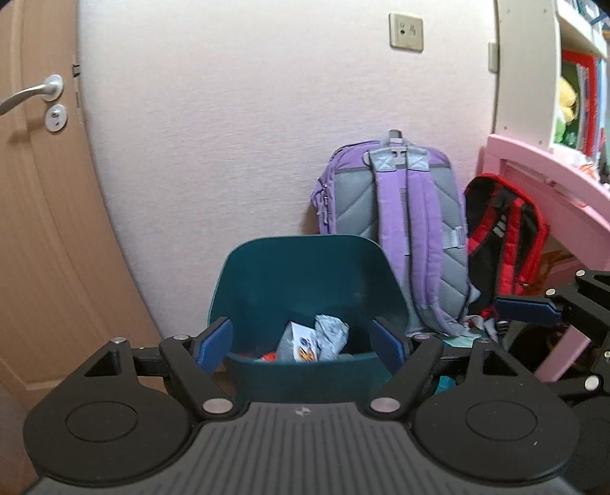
Operator: What is the distance between the camera and the teal bin at (305,281) (m)?
Robot: 0.462
Operator: If I'm looking through this camera, how far away is the spot at pixel (122,208) (m)?
Robot: 0.573
Operator: Which has the larger distance to the camera, the spot at pixel (472,297) or the spot at pixel (150,95)?
Robot: spot at pixel (472,297)
Operator: Estimate how far from the lens the spot at pixel (75,237) is. Report lengths in m.
Robot: 0.468
Operator: depth of the spot at pixel (360,294)
Report lengths in m.
Robot: 0.450
Operator: How far back from the lens is the spot at pixel (540,240) (m)?
Robot: 0.441
Operator: How far away does the spot at pixel (535,170) sit from the point where this was shot (m)?
Robot: 0.434
